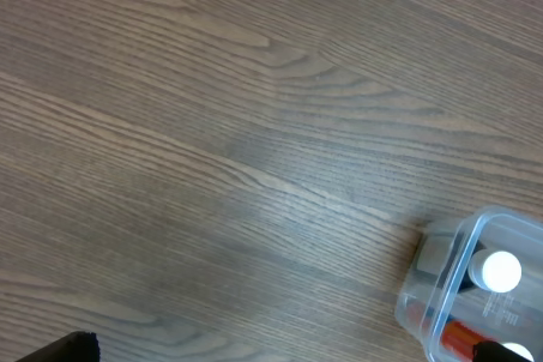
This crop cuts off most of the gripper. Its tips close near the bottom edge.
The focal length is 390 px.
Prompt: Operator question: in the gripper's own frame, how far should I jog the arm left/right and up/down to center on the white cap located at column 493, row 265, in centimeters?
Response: Right 14.8 centimeters, down 7.9 centimeters

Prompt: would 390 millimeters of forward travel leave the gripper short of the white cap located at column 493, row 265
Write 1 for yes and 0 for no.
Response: 0

